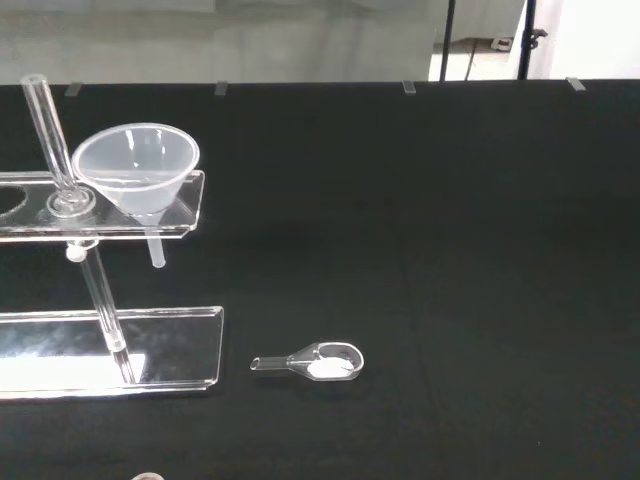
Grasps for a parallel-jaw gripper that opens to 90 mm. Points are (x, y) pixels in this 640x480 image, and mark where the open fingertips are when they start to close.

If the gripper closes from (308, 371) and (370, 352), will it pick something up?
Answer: No

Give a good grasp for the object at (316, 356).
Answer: [[321, 387], [331, 335]]

